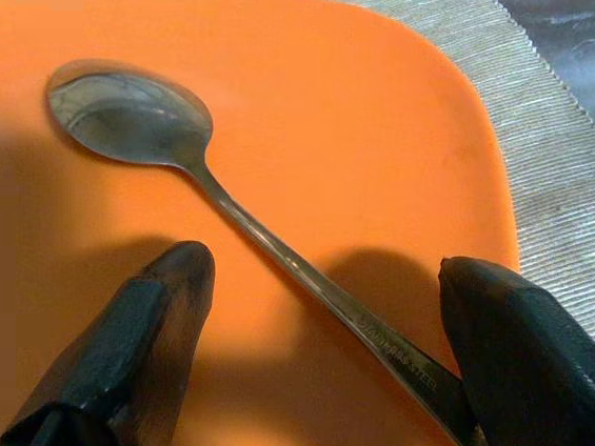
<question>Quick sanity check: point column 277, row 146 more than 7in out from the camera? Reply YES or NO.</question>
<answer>NO.</answer>
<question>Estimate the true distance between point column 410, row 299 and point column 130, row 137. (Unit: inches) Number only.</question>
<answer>3.7</answer>
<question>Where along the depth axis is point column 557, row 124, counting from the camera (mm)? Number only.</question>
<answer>151</answer>
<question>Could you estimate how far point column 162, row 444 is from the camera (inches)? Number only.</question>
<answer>2.7</answer>
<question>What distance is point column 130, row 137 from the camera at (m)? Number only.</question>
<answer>0.127</answer>
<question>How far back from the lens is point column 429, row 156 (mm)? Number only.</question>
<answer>132</answer>
